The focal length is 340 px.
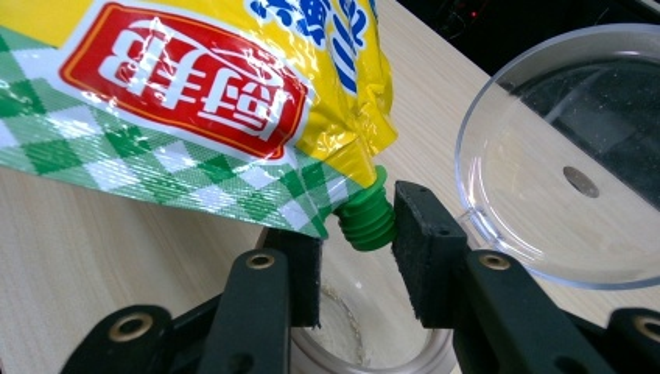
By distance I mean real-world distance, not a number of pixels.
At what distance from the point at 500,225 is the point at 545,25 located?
186.6 centimetres

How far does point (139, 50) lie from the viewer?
2.59 inches

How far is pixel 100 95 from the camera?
61mm

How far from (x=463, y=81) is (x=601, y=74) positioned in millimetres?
398

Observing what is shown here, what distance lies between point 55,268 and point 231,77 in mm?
164

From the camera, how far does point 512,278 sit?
0.066 meters

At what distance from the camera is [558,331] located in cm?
5.2

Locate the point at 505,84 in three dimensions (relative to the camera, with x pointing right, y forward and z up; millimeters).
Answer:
(64, 122, 37)

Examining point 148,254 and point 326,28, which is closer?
point 326,28

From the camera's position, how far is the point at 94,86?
61mm

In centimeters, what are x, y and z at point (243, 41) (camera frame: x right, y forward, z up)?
(-2.0, 7.8, 3.4)

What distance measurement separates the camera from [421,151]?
1.108 ft

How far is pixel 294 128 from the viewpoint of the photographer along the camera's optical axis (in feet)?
0.275

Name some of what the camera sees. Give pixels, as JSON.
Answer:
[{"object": "clear jar", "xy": [366, 351]}]

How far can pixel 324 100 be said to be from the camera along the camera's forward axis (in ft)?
0.287

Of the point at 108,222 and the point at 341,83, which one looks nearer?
the point at 341,83

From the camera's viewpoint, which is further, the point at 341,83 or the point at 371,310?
the point at 371,310
